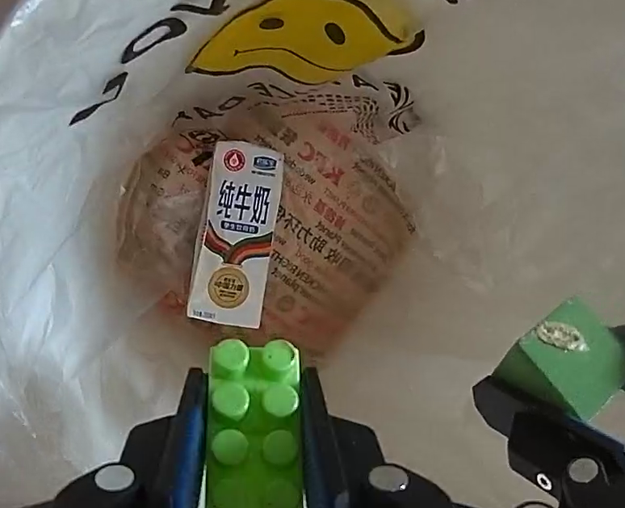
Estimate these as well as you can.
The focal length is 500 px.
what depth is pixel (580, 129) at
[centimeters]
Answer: Approximately 16.3 cm.
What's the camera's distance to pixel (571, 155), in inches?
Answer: I'd estimate 6.9 in.
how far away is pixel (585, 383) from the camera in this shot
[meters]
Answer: 0.112 m from the camera.
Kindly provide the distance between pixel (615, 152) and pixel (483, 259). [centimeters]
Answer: About 10.3 cm apart.
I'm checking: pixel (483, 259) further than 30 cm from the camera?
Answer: nope
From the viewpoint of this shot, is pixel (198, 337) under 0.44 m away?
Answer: yep
